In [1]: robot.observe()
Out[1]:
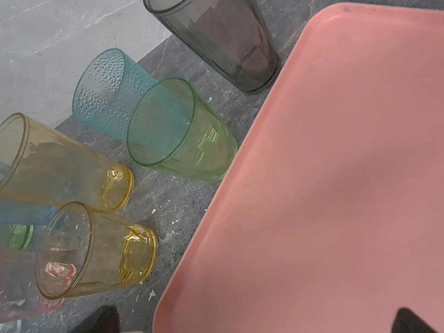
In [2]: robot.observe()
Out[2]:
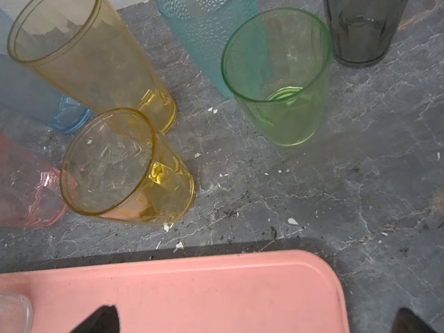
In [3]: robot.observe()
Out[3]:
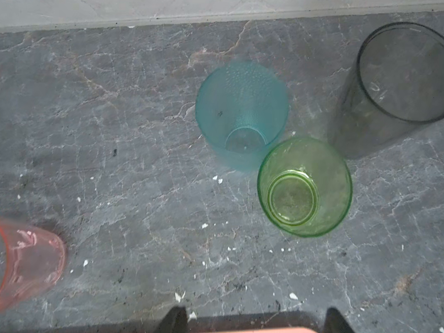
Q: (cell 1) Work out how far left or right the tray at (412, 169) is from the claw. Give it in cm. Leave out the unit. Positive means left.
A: -13.0
